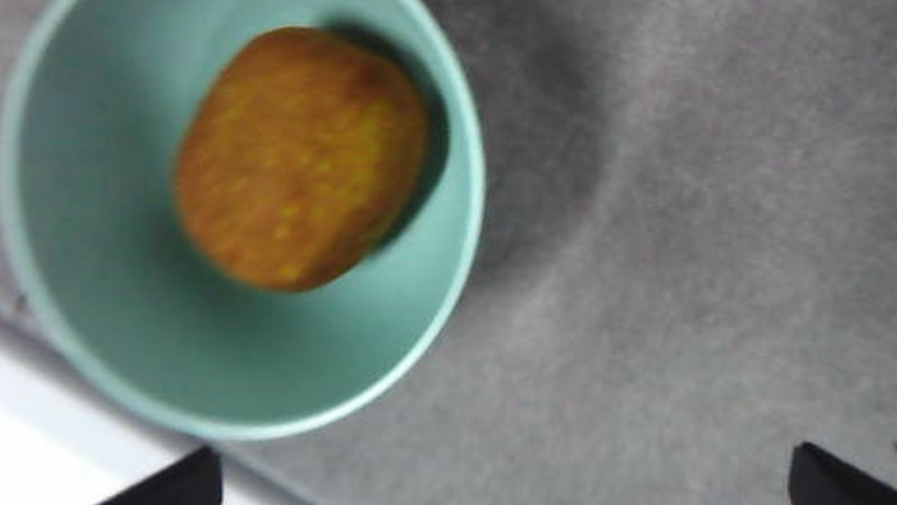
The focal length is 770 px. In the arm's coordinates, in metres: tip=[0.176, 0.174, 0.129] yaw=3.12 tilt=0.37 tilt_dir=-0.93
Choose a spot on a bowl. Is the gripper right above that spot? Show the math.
Bowl: at (213, 356)
Spot straight below the gripper: (589, 359)
Offset right in the picture ≈ -0.095 m
Offset up in the picture ≈ 0.003 m
Picture right, in the arm's axes = (cos(yaw), sin(yaw)) = (cos(3.12), sin(3.12)) = (-1.000, 0.022)
Picture up, in the arm's axes = (-sin(yaw), cos(yaw)) = (-0.022, -1.000)
Move = offset right · picture right + offset up · picture up = -0.095 · (-1.000, 0.022) + 0.003 · (-0.022, -1.000) = (0.095, -0.005) m
Goal = tip + move = (0.176, 0.174) + (0.095, -0.005) = (0.271, 0.169) m
Distance to move = √(0.095² + (-0.005)²) = 0.095 m
Lined up (within 0.02 m)? 0.095 ≥ 0.02, so no
